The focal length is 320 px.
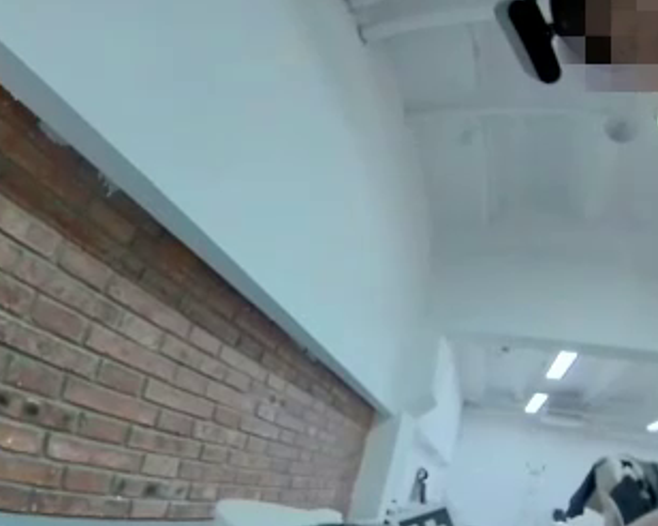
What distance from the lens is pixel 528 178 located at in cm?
216.2

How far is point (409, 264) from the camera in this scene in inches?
79.28

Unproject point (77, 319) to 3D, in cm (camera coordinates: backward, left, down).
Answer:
(-52.3, 48.4, 8.0)

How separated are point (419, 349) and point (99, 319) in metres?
1.865

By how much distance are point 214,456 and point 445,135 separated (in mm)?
2148

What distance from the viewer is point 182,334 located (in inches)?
29.24

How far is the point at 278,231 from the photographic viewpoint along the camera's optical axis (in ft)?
2.936

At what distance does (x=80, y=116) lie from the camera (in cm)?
44.9

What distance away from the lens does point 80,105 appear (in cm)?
44.6

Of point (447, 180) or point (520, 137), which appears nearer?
point (520, 137)

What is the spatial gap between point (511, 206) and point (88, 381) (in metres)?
2.753

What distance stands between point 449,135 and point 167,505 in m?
2.331

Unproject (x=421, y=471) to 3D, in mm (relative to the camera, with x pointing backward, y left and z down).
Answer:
(-3302, -1197, 2484)

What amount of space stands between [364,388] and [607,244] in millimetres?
2137

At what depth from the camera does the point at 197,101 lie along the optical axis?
0.664 m

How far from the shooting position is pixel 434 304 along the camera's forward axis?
7.365 feet

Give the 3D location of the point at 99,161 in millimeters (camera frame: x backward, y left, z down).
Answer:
(-535, 410, -211)

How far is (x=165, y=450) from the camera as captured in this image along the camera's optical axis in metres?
0.640

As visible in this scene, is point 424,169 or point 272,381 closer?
point 272,381

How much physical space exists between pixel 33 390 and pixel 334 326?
36.50 inches

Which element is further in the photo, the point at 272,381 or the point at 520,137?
the point at 520,137

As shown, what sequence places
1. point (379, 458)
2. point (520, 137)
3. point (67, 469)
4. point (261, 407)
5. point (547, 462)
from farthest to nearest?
point (547, 462) > point (520, 137) > point (379, 458) > point (261, 407) > point (67, 469)

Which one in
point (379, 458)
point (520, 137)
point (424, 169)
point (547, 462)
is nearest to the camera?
point (379, 458)
